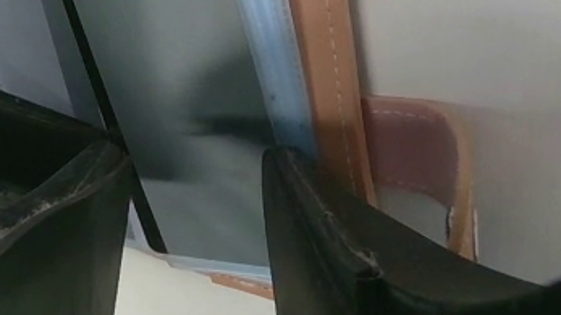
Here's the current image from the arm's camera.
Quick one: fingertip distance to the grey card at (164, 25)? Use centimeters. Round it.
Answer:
3
